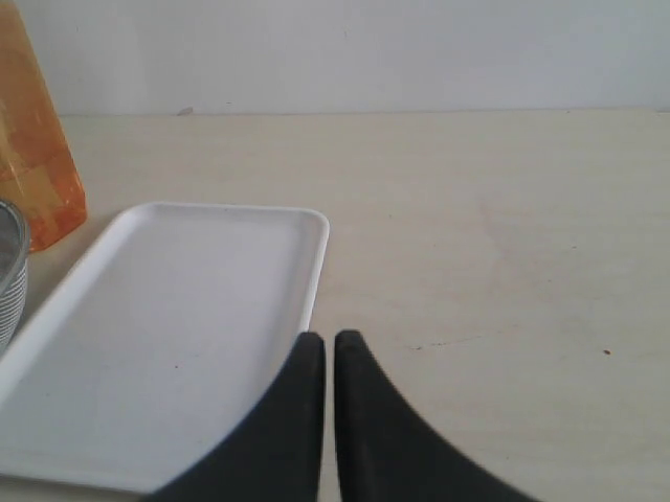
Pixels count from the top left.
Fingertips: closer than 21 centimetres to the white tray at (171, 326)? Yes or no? no
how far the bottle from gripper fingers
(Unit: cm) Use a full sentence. The distance separating the bottle from the fingertips is 42 centimetres.
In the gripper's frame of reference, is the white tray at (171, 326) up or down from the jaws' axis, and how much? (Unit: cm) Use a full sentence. For the arm to point straight at the white tray at (171, 326), its up/down shift in the end effector's frame is 13 centimetres down.
